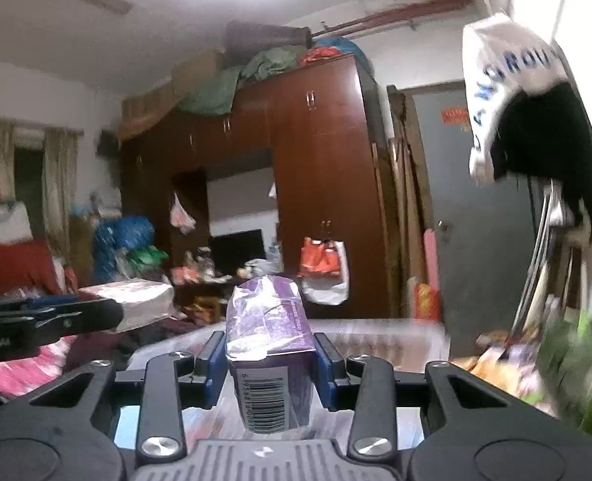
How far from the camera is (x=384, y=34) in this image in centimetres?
281.4

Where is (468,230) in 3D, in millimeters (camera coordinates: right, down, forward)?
(1246, -80, 2399)

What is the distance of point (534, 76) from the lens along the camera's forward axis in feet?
3.237

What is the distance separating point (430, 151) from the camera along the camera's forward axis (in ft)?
8.194

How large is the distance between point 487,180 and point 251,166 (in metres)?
2.428

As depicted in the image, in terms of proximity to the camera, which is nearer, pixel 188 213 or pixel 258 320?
pixel 258 320

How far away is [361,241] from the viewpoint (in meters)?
2.437

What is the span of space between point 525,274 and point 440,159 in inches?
41.20

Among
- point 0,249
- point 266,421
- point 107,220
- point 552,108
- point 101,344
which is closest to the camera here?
point 266,421

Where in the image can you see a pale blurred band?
(395, 333)

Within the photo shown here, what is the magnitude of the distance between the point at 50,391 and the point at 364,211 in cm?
242.3

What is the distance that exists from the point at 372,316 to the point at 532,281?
115.6 cm

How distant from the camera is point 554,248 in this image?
1366 mm

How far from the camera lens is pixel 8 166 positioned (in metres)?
2.745

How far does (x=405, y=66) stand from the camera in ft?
9.028

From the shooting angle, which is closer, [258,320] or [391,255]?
[258,320]

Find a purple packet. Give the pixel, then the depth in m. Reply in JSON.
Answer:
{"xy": [269, 343], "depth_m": 0.124}

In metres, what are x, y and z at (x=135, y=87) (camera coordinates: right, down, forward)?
(-1.931, -1.904, 3.845)

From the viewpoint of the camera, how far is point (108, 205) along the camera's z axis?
3.564m
